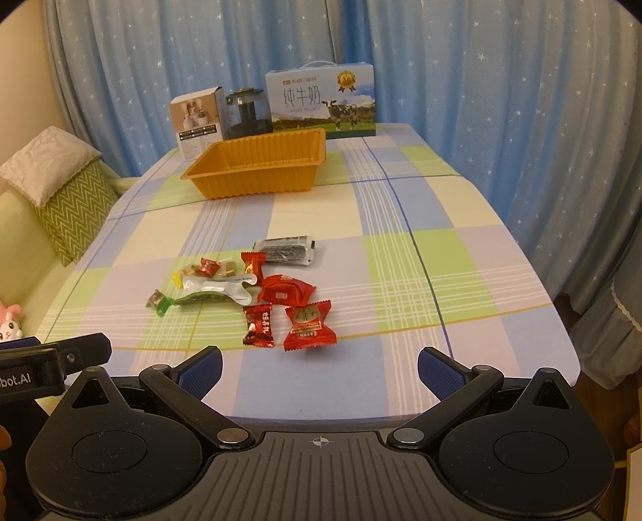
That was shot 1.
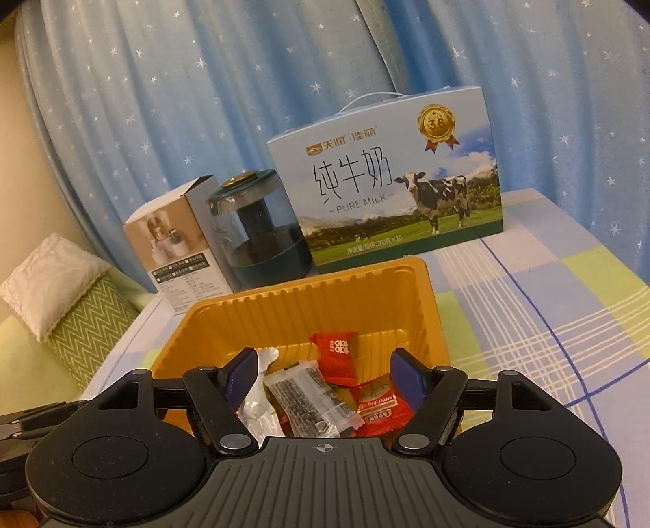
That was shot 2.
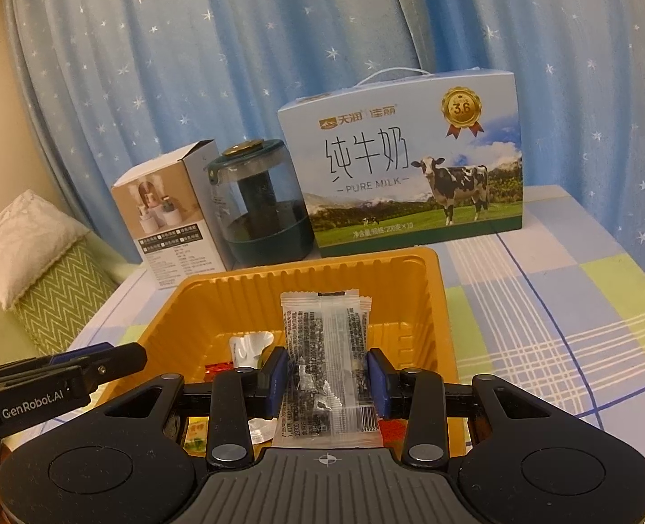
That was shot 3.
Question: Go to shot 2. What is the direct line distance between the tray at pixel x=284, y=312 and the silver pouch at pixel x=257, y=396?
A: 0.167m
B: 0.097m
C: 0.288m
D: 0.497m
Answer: B: 0.097m

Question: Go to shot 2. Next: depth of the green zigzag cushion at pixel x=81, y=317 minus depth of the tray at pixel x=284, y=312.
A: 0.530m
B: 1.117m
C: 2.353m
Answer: A: 0.530m

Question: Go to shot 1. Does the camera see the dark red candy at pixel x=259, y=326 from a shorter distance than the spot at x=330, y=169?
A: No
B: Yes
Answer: B: Yes

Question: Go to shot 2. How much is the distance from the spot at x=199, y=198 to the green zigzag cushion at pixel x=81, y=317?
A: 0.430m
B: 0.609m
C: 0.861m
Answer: C: 0.861m

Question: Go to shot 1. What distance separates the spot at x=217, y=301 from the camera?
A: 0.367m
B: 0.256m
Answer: A: 0.367m

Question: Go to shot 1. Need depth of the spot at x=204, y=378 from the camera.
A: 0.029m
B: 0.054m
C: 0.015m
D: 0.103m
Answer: D: 0.103m

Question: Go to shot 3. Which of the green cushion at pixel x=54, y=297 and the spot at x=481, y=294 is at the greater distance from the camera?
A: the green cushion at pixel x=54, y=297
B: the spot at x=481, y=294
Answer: A: the green cushion at pixel x=54, y=297

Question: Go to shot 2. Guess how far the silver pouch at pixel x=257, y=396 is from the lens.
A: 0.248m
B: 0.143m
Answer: A: 0.248m

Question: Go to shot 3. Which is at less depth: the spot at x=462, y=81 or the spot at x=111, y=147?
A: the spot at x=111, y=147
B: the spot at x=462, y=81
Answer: B: the spot at x=462, y=81

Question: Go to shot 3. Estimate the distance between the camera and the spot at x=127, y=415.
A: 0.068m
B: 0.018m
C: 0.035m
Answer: A: 0.068m

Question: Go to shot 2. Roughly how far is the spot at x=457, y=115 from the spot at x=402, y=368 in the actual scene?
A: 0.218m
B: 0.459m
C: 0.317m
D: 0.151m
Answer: C: 0.317m

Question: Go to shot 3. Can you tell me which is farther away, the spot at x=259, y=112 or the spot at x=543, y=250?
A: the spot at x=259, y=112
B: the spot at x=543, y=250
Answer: A: the spot at x=259, y=112

